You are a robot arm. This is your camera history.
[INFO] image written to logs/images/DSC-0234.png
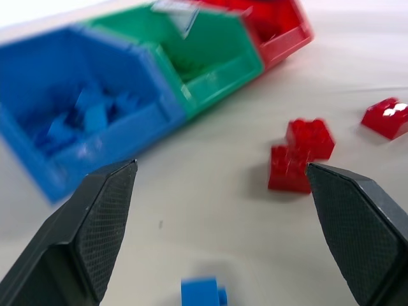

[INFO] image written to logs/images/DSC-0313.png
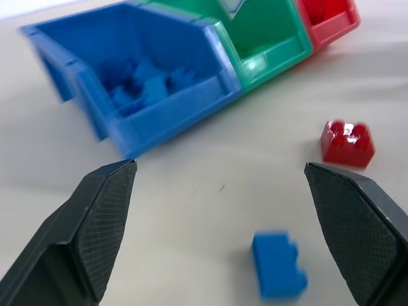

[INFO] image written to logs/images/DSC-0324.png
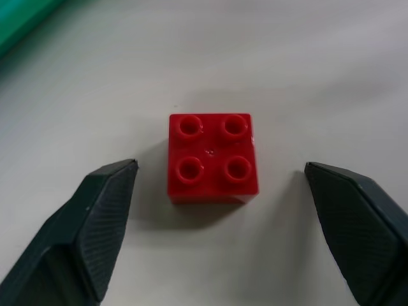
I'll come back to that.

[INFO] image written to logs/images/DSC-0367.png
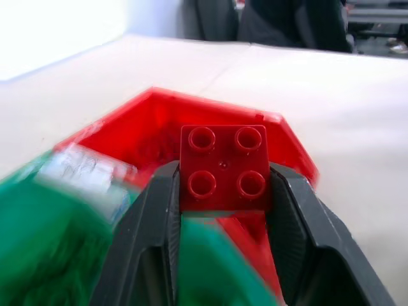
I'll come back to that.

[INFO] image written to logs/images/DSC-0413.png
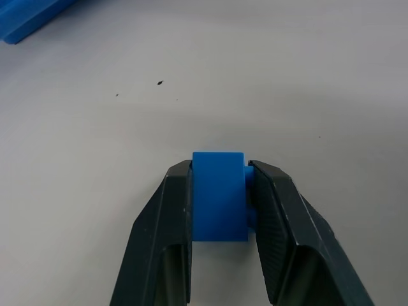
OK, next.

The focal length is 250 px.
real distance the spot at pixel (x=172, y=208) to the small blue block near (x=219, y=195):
2.4 cm
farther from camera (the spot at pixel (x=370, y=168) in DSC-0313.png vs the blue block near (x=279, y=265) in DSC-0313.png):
the spot at pixel (x=370, y=168) in DSC-0313.png
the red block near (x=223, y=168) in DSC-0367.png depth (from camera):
9.1 cm
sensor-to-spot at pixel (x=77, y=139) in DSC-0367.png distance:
21.9 cm
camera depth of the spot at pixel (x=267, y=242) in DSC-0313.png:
13.7 cm
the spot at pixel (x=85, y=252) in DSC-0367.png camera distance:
18.3 cm
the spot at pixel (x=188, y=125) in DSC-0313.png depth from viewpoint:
20.1 cm
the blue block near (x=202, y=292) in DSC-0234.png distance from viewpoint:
12.7 cm
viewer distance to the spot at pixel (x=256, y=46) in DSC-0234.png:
27.3 cm
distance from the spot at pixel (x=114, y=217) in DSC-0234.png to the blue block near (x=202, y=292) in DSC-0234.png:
7.7 cm
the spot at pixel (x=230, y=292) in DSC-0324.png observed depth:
9.2 cm
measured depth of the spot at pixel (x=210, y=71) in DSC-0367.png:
53.5 cm
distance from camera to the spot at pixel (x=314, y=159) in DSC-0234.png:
21.0 cm
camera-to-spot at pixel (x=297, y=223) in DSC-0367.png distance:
6.4 cm
